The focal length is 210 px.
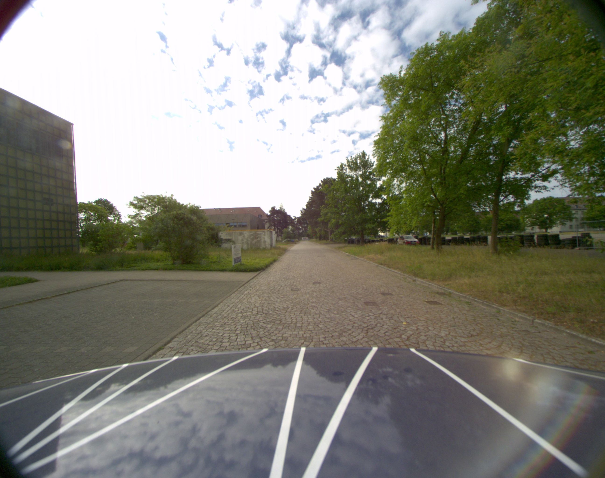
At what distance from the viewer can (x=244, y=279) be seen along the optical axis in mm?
8921

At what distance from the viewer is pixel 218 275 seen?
32.3ft

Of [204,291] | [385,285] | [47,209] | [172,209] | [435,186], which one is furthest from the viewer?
[172,209]

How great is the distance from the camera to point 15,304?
552 centimetres

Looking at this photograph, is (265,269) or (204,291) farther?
(265,269)

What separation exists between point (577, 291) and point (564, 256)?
219 inches

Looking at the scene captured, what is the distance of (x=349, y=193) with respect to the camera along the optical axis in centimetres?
2499

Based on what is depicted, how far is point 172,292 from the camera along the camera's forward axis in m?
6.84

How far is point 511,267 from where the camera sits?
743 cm

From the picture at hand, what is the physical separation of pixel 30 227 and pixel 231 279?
14634 mm

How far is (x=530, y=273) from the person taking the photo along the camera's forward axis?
6.54 m

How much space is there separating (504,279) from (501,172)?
169 inches

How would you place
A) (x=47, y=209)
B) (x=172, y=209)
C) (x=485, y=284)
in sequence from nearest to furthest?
(x=485, y=284) → (x=47, y=209) → (x=172, y=209)

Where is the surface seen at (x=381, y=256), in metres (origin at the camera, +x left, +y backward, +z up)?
(-5.16, -14.01, -0.97)

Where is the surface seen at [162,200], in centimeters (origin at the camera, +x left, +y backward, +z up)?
(1556, -2342, 446)

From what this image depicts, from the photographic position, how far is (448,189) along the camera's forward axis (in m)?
8.84

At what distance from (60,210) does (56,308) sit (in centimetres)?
1490

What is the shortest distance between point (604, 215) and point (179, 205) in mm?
28696

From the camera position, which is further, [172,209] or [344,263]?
[172,209]

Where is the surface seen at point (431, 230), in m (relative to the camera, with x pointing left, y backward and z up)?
(-10.63, -17.66, 0.91)

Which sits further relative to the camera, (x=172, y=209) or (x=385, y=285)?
(x=172, y=209)

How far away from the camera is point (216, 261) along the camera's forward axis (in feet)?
46.2

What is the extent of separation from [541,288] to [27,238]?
937 inches
